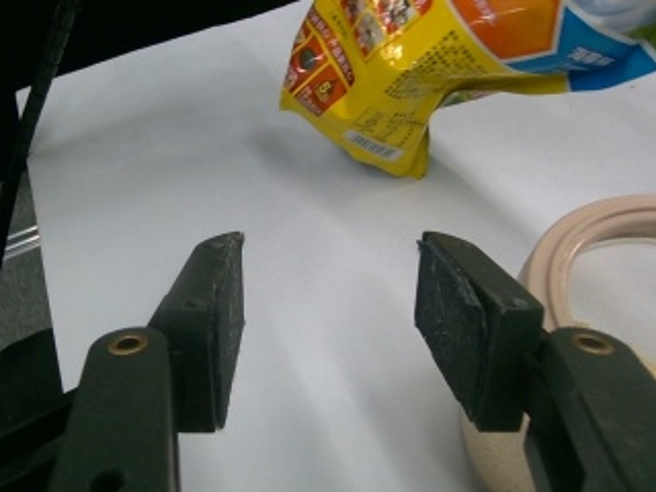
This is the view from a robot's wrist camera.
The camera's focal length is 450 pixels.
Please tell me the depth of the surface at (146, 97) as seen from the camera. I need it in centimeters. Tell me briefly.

The camera is 33.9cm from the surface at (146, 97).

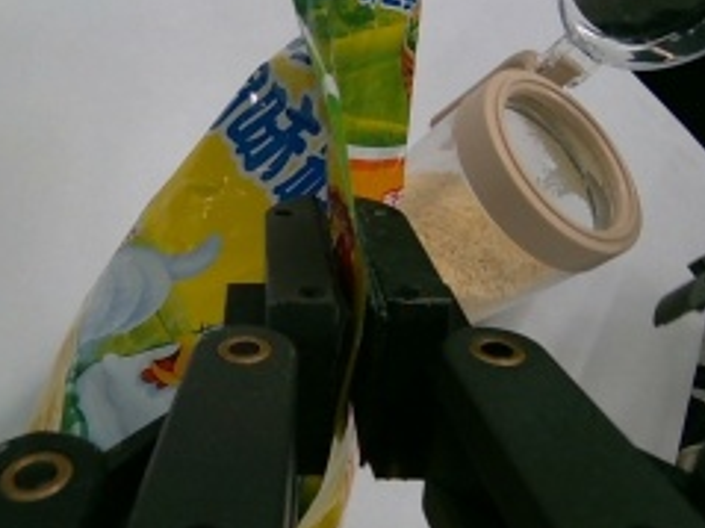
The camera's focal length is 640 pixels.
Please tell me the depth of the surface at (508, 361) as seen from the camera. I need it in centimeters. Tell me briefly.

The camera is 7.5cm from the surface at (508, 361).

